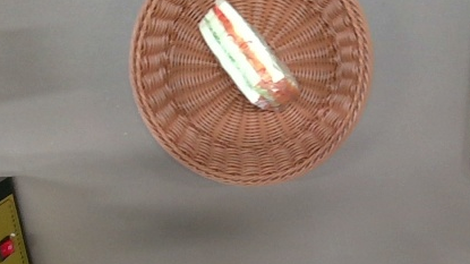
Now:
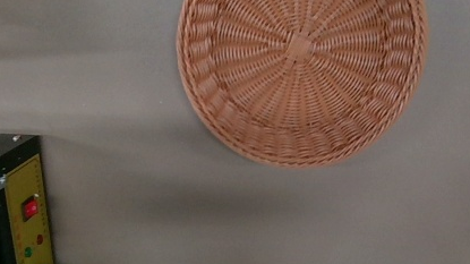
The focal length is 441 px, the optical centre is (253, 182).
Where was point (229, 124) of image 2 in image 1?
[190, 148]
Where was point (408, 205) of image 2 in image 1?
[379, 211]
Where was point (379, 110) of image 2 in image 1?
[336, 121]
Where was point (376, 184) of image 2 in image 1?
[345, 193]
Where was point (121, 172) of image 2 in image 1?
[94, 205]
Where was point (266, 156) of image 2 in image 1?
[229, 176]
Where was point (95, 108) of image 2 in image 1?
[63, 145]
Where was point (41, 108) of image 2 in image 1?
[11, 150]
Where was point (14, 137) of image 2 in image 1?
out of view
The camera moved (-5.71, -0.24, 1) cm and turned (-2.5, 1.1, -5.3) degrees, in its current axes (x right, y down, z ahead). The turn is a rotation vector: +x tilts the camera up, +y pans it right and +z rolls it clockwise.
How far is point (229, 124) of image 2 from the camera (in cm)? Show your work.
In image 1: (190, 148)
Lens distortion: small
With the camera's turn undone = (190, 148) rotated by (2.5, -1.1, 5.3) degrees = (185, 122)
Parallax in x = 185 − 229 = -44 px
Pixels from centre = 185 − 253 = -68 px
Depth = (focal length × move right − pixels from centre × move ahead) / parallax = (441 × (-5.71) − (-68) × 1) / (-44) = (-2518.11 − (-68)) / (-44) = -2450.11 / (-44) = 55.7 cm
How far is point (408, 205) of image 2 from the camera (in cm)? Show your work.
In image 1: (379, 211)
Lens distortion: small
With the camera's turn undone = (379, 211) rotated by (2.5, -1.1, 5.3) degrees = (367, 203)
Parallax in x = 367 − 408 = -41 px
Pixels from centre = 367 − 253 = 114 px
Depth = (focal length × move right − pixels from centre × move ahead) / parallax = (441 × (-5.71) − 114 × 1) / (-41) = (-2518.11 − 114) / (-41) = -2632.11 / (-41) = 64.2 cm
